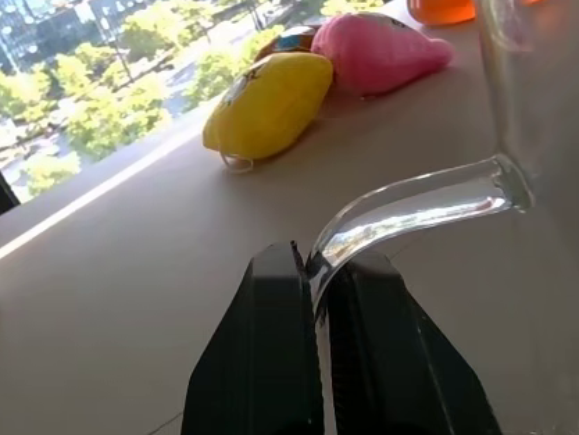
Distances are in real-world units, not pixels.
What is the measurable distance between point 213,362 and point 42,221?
1.720ft

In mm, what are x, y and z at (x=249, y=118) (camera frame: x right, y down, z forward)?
(-27, -67, 372)

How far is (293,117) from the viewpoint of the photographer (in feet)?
1.248

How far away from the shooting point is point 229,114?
14.75 inches

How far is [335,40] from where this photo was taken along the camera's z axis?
1.326 feet

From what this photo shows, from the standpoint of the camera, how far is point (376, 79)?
405 millimetres

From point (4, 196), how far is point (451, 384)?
68.2 cm

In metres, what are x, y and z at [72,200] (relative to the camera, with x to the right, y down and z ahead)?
(-0.225, -0.018, 0.560)

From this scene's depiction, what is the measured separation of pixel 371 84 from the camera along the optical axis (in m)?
0.407

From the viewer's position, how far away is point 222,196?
36.8cm

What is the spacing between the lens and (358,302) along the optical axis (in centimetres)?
7.6

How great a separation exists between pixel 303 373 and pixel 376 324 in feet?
0.041

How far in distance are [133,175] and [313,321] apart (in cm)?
46.4

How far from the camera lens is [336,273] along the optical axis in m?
0.085

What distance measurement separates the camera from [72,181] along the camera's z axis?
25.67 inches

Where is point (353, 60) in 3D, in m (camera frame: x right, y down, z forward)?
(0.046, -0.114, 0.401)

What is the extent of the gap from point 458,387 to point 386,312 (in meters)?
0.013
